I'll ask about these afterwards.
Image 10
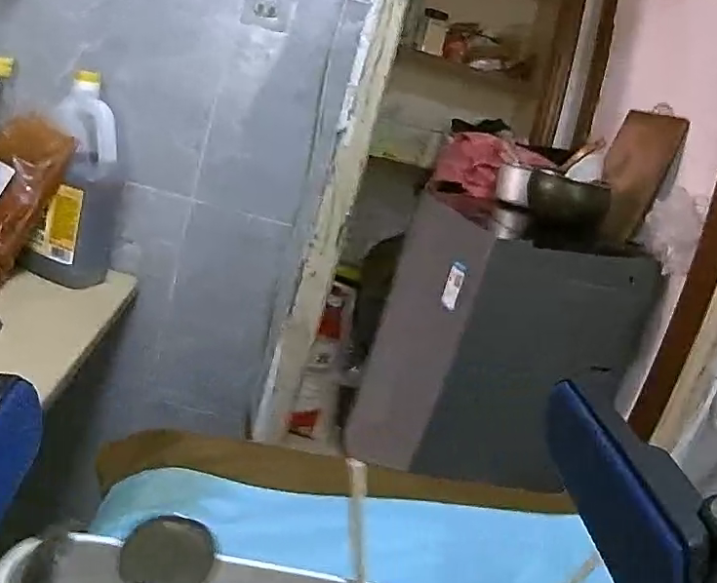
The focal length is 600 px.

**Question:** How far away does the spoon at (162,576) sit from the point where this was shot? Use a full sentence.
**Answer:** In camera coordinates, the spoon at (162,576) has a depth of 18.7 centimetres.

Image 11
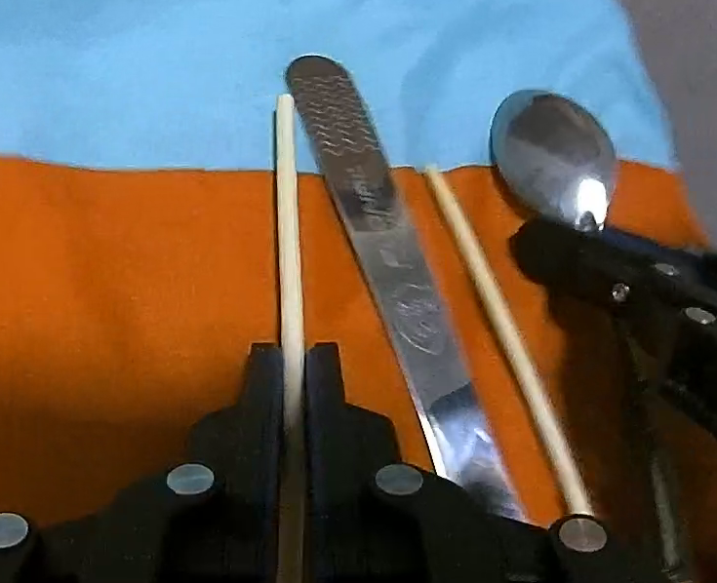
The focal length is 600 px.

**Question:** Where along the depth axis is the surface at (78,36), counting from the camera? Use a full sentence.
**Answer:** The depth of the surface at (78,36) is 13.7 centimetres.

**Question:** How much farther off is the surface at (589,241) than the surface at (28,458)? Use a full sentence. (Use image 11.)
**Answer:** With the surface at (28,458) set to zero depth, the surface at (589,241) sits at 5.3 centimetres.

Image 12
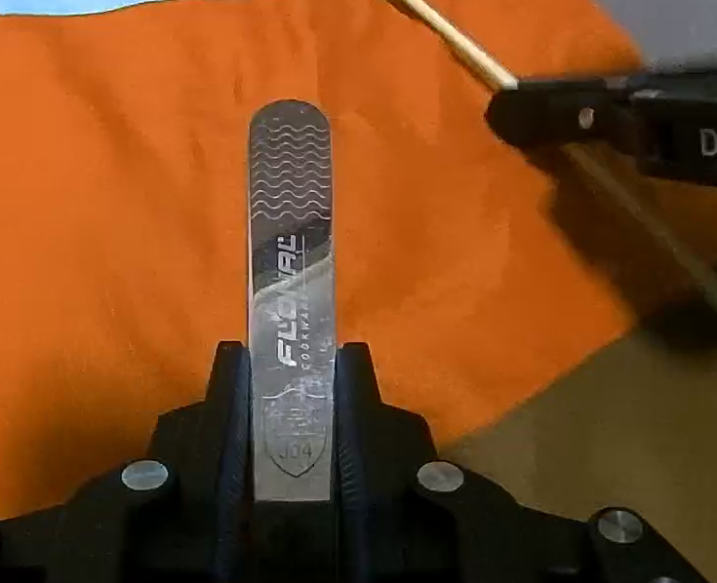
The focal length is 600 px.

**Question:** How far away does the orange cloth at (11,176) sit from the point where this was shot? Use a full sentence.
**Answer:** The orange cloth at (11,176) has a depth from the camera of 12.8 centimetres.

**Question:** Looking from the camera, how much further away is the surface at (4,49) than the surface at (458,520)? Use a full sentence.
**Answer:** Along the optical axis, the surface at (4,49) lies beyond the surface at (458,520) by 6.3 centimetres.

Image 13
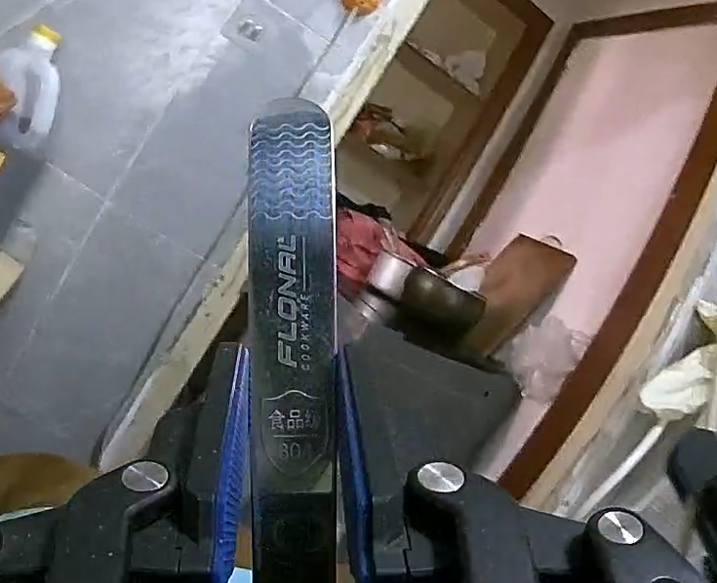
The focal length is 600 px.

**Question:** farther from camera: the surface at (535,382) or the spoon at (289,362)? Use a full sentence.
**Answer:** Checking the surface at (535,382) against the spoon at (289,362), the farther from the camera turns out to be the surface at (535,382).

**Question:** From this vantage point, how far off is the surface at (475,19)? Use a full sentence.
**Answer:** The surface at (475,19) is at a depth of 212.1 centimetres.

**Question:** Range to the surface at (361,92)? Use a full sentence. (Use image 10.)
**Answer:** Relative to the camera, the surface at (361,92) sits at a depth of 72.8 centimetres.

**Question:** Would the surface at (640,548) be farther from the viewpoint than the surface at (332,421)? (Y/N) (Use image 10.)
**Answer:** N.

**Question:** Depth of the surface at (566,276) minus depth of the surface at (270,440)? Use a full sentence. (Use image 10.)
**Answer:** Behind the surface at (270,440), at a greater camera distance, sits the surface at (566,276), by 35.6 centimetres.

